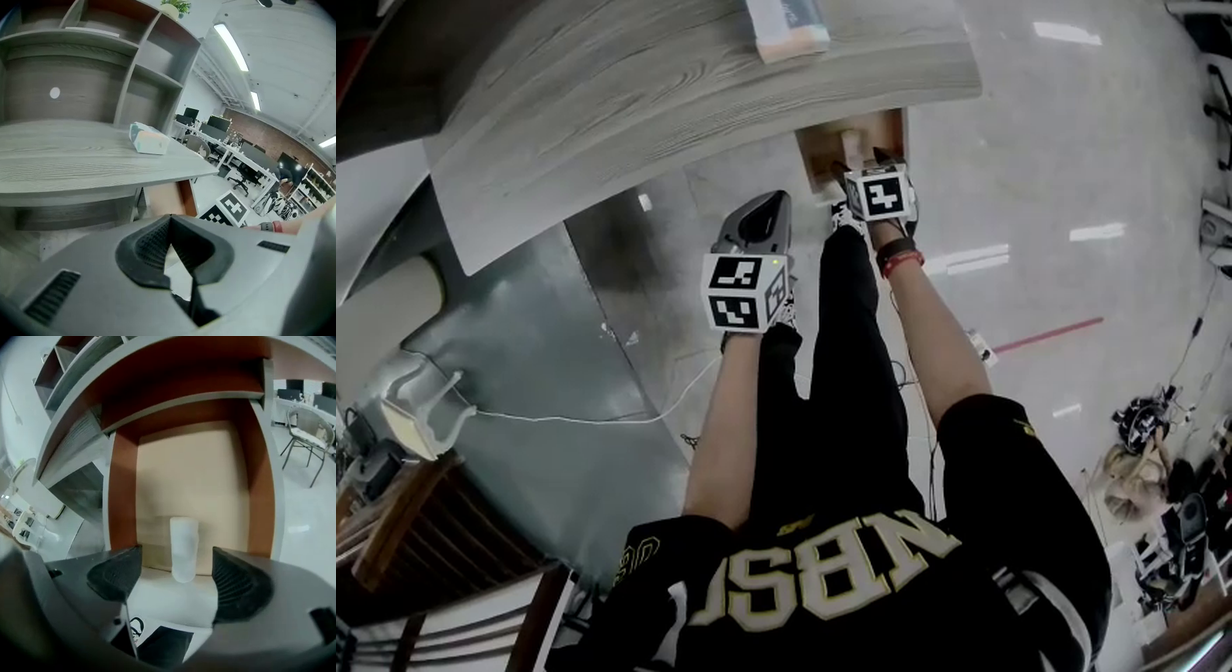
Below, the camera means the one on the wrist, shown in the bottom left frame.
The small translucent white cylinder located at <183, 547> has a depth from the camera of 3.9 in.
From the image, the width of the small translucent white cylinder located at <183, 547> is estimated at 1.2 in.
